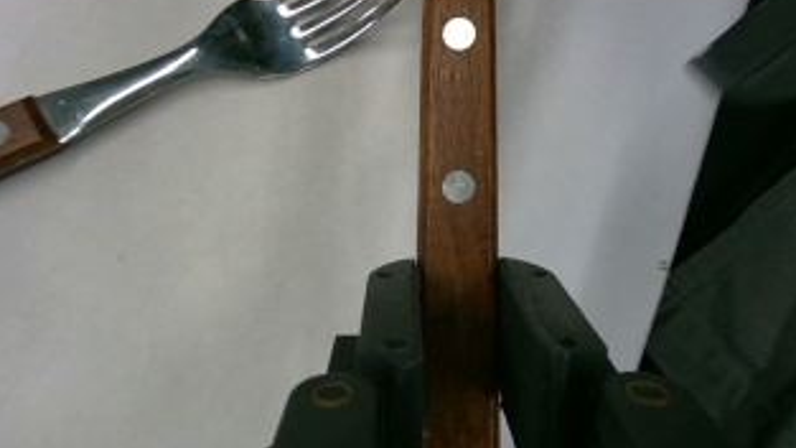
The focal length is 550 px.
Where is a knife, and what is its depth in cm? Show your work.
Position in the image: (459, 154)
Endpoints: (418, 240), (497, 240)
Apparent size = 497 - 418 = 79 px
Real size ~ 1.3 cm
Distance = focal length * real size / apparent size = 550 * 1.3 / 79 = 9.1 cm
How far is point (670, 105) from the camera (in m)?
0.168
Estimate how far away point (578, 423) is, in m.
0.066
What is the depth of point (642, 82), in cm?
16.6
